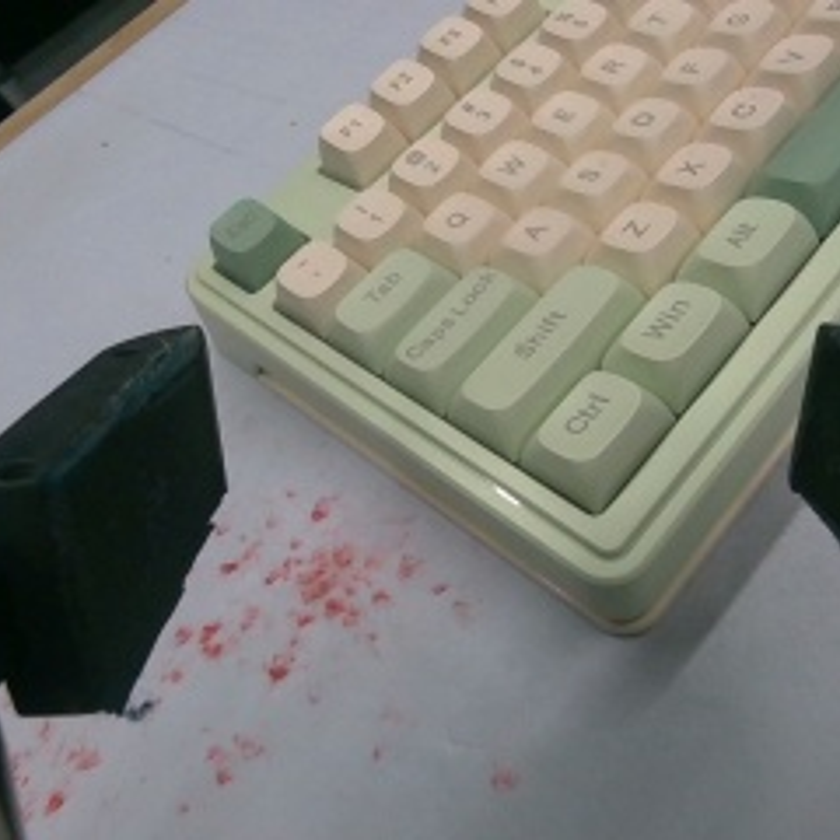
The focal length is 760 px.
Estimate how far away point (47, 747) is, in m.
0.162
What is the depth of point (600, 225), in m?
0.157
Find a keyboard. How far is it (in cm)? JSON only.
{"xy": [631, 183], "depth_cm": 15.9}
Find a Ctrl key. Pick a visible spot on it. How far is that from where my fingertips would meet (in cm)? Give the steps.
Where the fingertips would meet: pixel (503, 388), depth ~ 10.8 cm
Ctrl key: pixel (589, 446), depth ~ 12.6 cm
Ahead = object depth - fingertip depth = 12.6 - 10.8 = 1.8 cm
Right of the fingertips ~ 1.5 cm
Down from the fingertips ~ 0.9 cm
Straight-line distance = sqrt(ahead**2 + right**2 + down**2) = sqrt(1.8**2 + 1.5**2 + 0.9**2) = 2.5 cm
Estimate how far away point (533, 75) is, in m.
0.184
